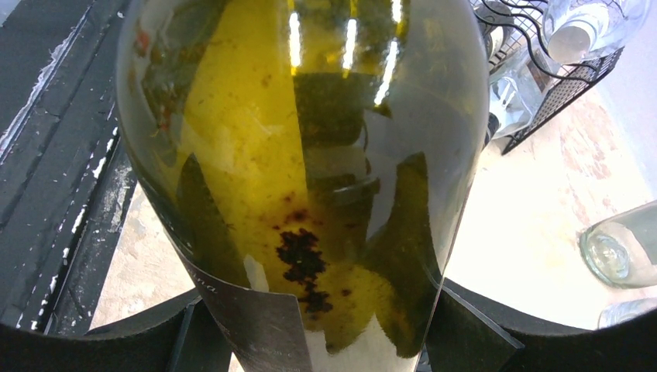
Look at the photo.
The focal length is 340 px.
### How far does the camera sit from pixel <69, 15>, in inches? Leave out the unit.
12.3

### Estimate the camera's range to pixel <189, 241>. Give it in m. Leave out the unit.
0.060

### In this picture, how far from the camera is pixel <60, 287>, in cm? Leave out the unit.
22.1

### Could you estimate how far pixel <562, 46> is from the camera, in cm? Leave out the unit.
29.6

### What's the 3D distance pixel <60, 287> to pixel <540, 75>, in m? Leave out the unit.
0.508

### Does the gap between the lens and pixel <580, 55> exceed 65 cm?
No.

